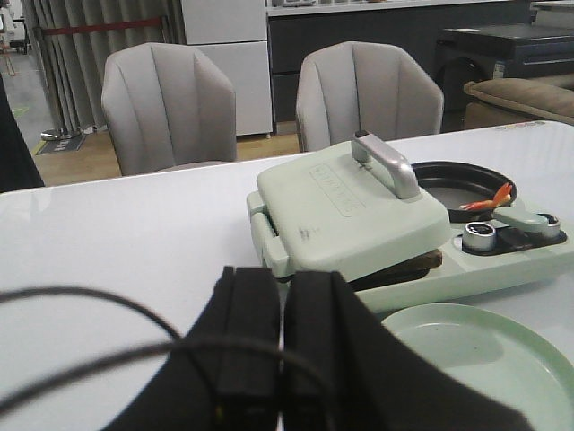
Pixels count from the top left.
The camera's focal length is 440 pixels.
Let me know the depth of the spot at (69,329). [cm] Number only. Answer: 49.6
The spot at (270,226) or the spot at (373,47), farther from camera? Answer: spot at (373,47)
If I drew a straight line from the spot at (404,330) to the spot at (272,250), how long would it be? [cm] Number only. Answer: 15.8
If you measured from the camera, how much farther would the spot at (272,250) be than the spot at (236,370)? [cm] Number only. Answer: 38.8
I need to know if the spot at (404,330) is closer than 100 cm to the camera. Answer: Yep.
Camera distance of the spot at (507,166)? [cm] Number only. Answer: 85.2
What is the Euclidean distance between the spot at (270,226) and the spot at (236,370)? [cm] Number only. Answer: 44.6
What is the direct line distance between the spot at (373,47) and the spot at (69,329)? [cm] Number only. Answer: 126.5
